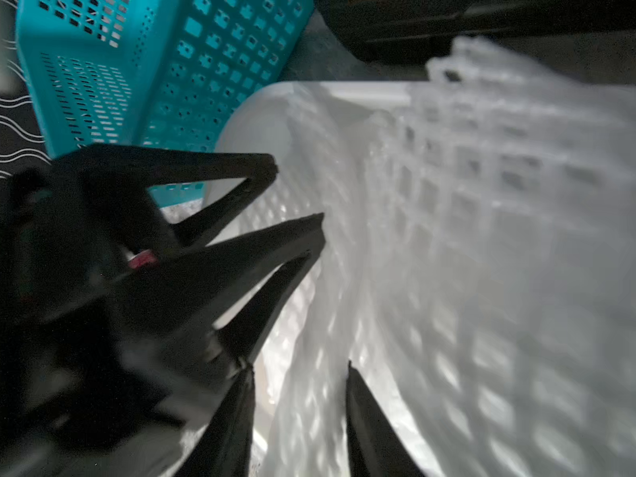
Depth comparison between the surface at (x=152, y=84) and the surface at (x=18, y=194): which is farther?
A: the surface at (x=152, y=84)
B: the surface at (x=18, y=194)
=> A: the surface at (x=152, y=84)
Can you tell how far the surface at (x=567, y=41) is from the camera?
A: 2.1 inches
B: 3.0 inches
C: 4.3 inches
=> C: 4.3 inches
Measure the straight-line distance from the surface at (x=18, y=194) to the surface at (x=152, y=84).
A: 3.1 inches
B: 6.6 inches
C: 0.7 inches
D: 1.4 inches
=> A: 3.1 inches
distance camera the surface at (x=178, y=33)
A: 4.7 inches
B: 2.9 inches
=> A: 4.7 inches
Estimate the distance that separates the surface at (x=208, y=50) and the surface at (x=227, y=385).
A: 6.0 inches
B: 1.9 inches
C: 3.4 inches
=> A: 6.0 inches
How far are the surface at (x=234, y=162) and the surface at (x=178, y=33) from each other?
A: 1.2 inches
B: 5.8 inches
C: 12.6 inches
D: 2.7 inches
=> D: 2.7 inches
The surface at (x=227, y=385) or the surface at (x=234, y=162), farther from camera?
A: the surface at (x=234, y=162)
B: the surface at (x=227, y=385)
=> A: the surface at (x=234, y=162)
